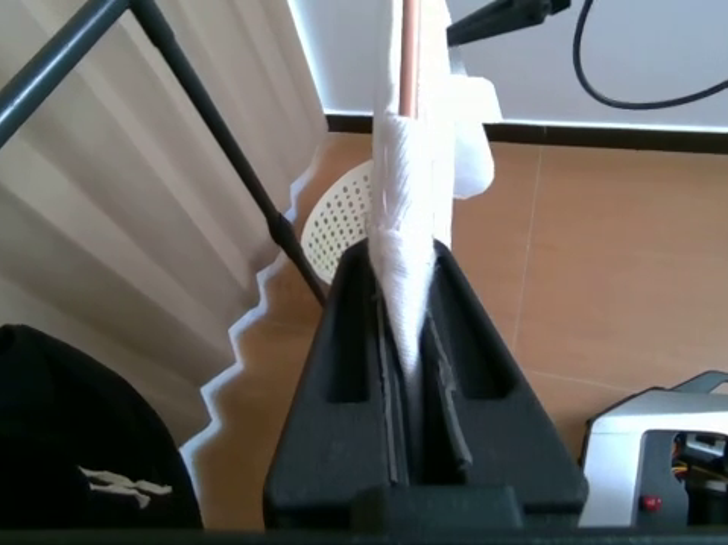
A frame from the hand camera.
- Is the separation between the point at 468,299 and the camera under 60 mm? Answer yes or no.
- no
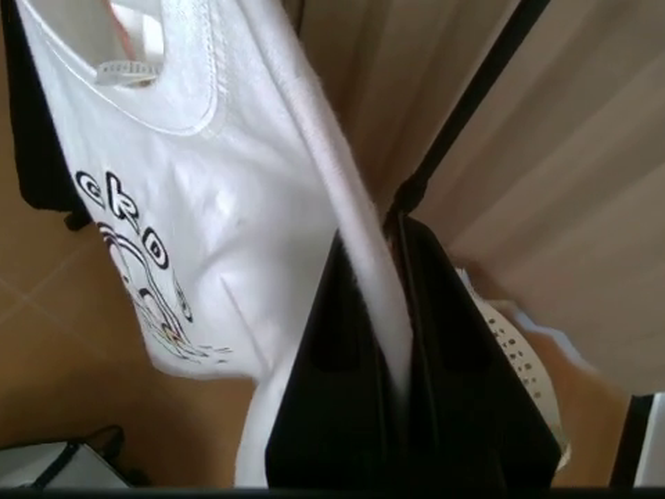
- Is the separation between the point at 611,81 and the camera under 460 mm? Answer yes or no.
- no
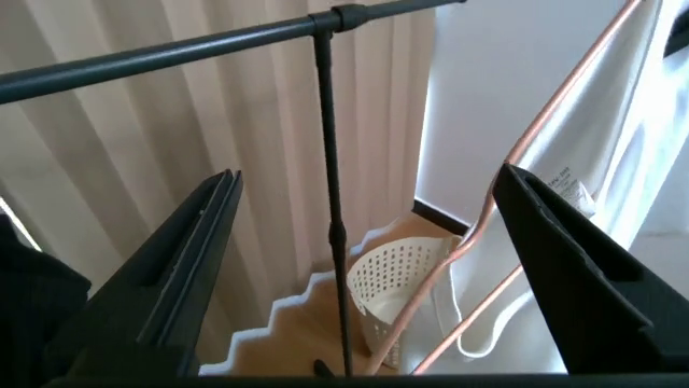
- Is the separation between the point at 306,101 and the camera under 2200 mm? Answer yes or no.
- yes
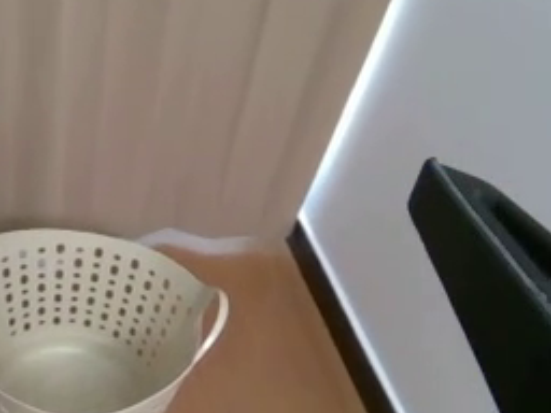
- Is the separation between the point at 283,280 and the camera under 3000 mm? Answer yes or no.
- yes
